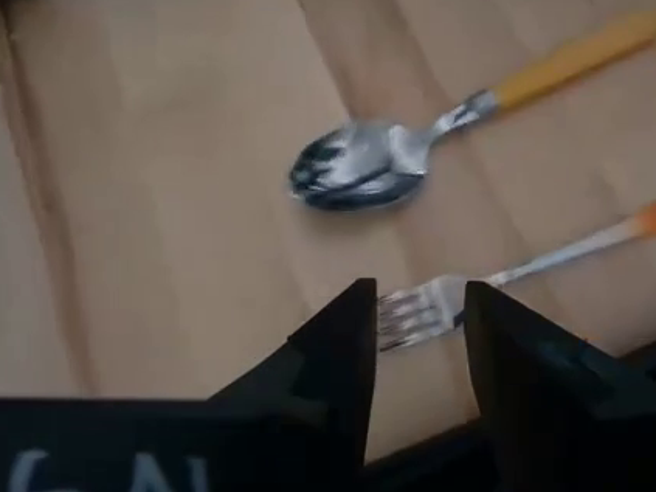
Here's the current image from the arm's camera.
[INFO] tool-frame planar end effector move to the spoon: left 2.0 cm / up 0.7 cm
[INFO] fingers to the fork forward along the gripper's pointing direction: 8.0 cm
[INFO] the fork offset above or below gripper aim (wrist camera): down 4.8 cm
